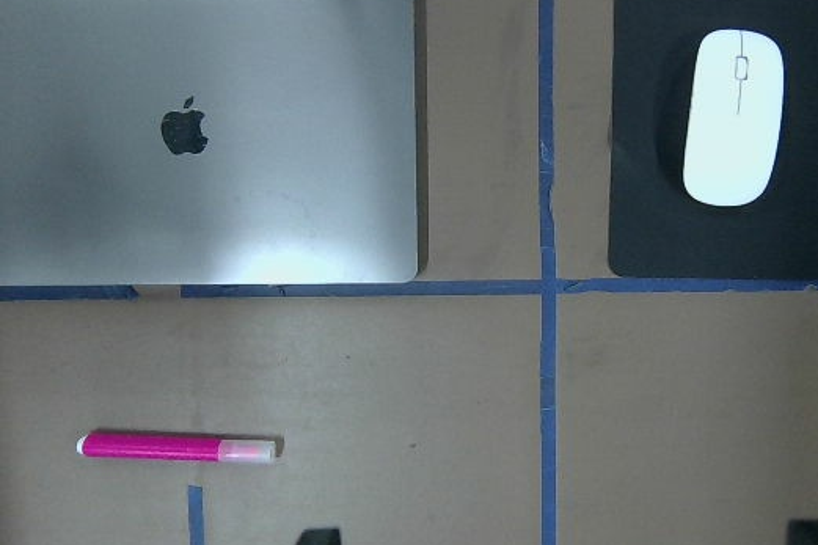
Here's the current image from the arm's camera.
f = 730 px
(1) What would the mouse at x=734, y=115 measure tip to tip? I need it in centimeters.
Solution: 11.1 centimetres
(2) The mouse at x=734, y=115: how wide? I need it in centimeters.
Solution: 5.9 centimetres
